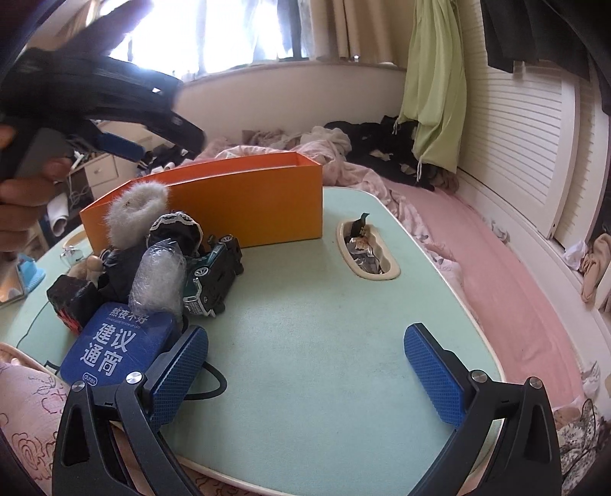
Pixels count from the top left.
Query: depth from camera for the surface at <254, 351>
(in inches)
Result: 4.5 in.
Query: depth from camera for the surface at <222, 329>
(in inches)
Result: 5.0 in.
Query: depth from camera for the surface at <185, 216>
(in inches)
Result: 5.2 in.
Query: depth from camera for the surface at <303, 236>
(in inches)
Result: 8.2 in.
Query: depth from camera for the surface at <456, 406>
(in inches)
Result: 2.1 in.
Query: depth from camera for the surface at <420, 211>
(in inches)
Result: 26.5 in.
